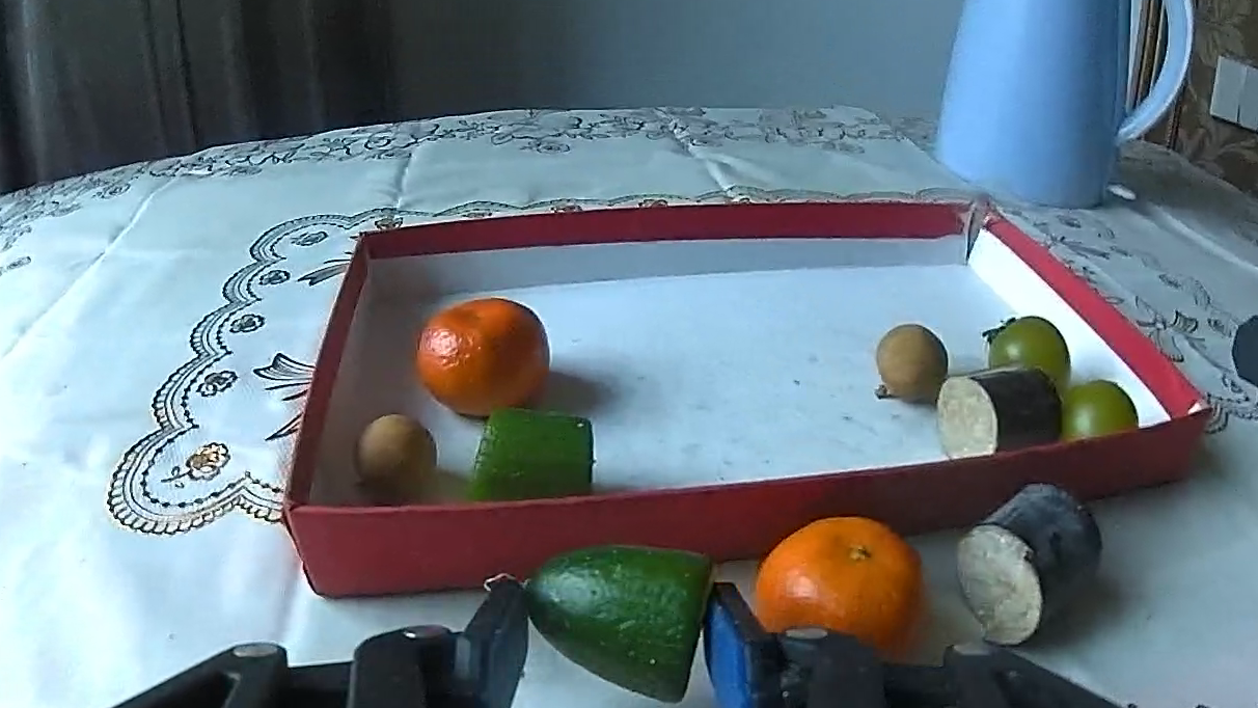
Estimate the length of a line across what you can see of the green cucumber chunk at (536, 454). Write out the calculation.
Physical size: about 3.1 cm
Edge pixels: (476, 454), (593, 454)
Size in the image = 593 - 476 = 117 px
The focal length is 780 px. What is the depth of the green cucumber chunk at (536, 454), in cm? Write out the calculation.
Depth = focal length * physical size / size in the image = 780 * 3.1 / 117 = 20.7 cm
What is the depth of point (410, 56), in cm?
121.8
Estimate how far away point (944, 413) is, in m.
0.251
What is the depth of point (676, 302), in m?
0.335
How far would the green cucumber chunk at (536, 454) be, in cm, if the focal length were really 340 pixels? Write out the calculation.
Depth = focal length * physical size / size in the image = 340 * 3.1 / 117 = 9.0 cm
